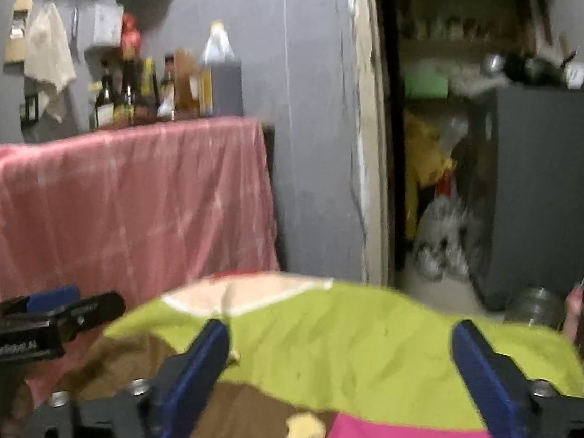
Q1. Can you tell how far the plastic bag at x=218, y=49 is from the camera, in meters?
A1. 0.557

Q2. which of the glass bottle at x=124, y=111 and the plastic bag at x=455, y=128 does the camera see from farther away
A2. plastic bag

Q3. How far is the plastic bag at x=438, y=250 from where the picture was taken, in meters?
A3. 1.498

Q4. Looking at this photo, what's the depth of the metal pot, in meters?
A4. 0.907

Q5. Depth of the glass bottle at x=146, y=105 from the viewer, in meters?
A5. 0.647

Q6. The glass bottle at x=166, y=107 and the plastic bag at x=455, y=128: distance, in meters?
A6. 1.486

